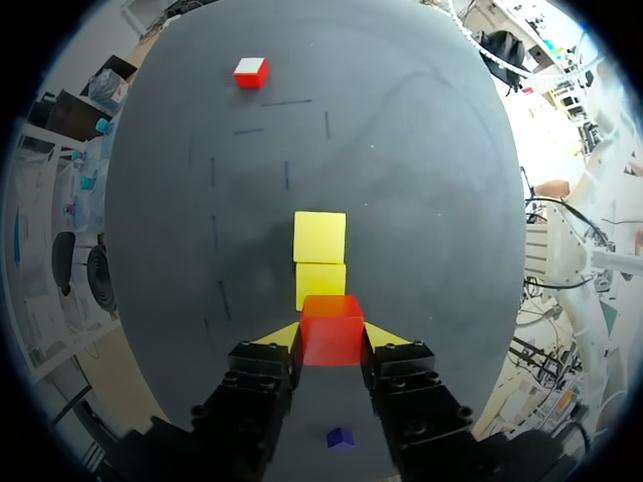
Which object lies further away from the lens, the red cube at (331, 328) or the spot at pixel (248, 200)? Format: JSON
{"result": "spot at pixel (248, 200)"}
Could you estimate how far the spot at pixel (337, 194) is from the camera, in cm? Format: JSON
{"result_cm": 21.3}
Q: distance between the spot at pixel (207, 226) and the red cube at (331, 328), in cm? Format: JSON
{"result_cm": 18.0}
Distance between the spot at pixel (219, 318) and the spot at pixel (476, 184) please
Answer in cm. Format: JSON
{"result_cm": 36.9}
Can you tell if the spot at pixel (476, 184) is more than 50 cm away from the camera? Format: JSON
{"result": false}
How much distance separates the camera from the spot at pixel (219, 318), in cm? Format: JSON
{"result_cm": 20.9}
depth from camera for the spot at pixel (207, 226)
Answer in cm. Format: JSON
{"result_cm": 20.1}
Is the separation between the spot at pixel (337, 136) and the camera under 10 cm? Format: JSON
{"result": false}
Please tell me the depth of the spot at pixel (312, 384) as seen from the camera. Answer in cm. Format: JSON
{"result_cm": 22.7}
